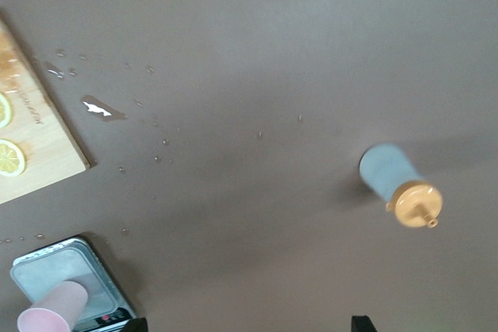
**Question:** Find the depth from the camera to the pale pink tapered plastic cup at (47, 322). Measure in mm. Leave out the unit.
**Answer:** 511

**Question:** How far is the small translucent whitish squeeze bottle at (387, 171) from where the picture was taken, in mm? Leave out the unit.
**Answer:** 466

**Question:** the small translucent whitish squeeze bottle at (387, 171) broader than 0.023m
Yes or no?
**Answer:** yes

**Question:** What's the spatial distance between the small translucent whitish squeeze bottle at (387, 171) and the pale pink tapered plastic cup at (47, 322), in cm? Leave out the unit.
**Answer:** 54.4

